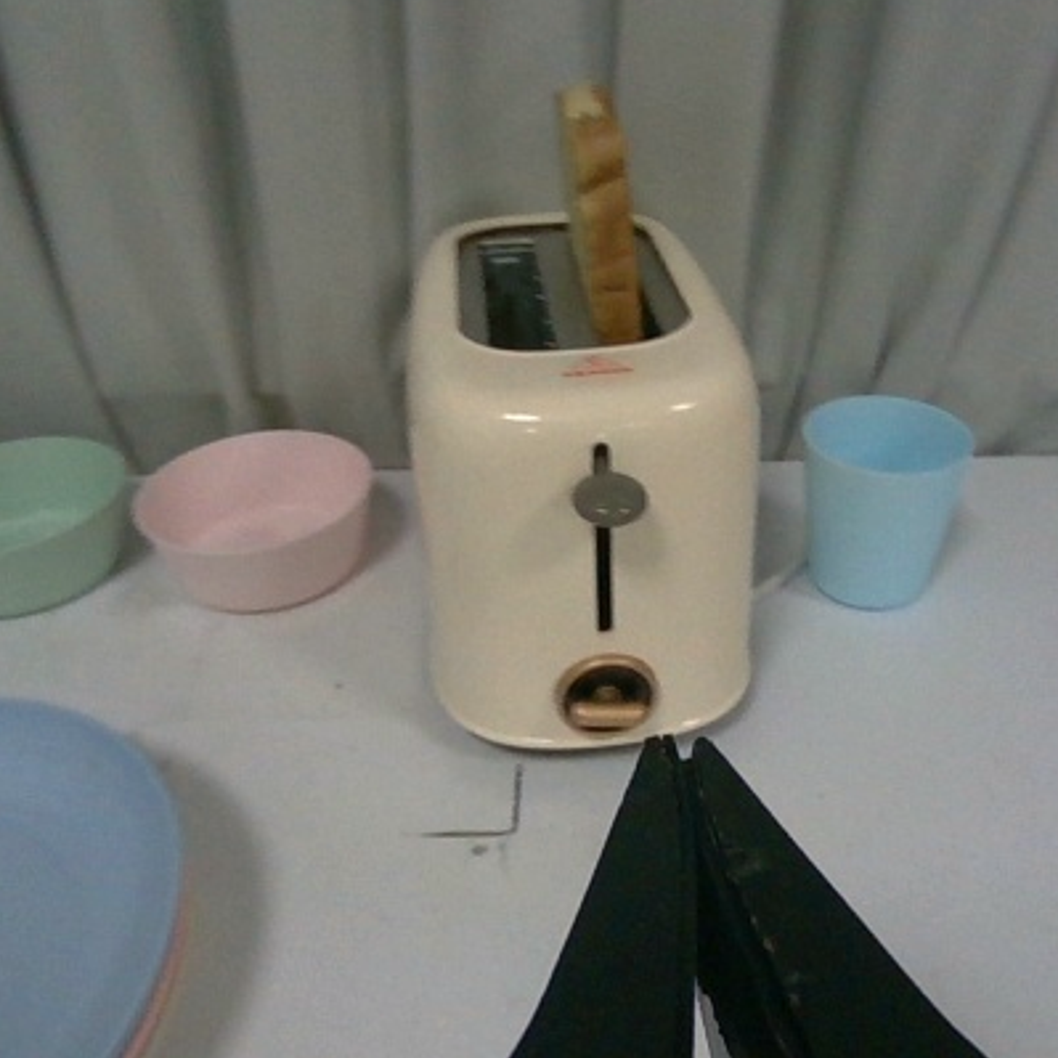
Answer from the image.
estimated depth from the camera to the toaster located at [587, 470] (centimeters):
35
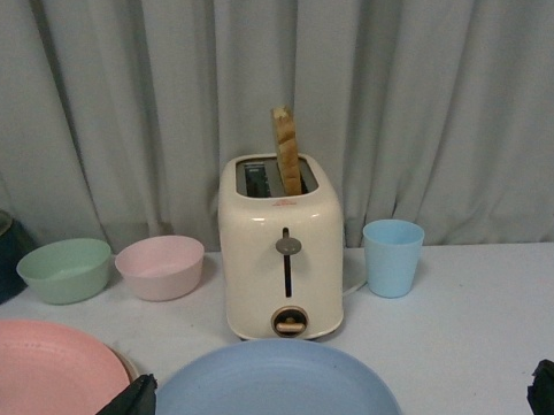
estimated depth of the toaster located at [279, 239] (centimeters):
44
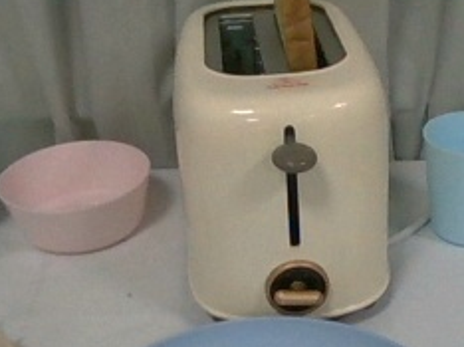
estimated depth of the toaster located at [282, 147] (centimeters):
43
